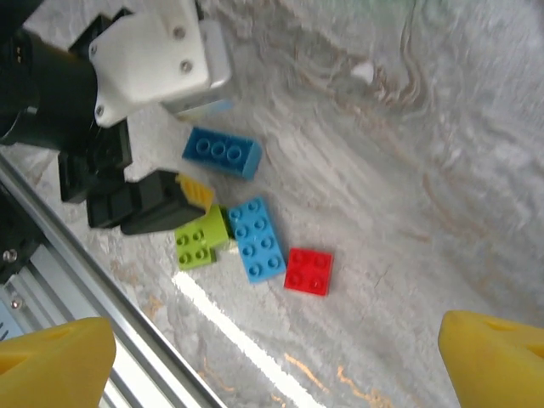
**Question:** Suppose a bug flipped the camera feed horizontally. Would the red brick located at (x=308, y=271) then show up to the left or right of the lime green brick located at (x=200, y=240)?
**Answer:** left

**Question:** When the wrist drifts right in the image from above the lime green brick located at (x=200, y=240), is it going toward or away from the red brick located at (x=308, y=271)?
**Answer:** toward

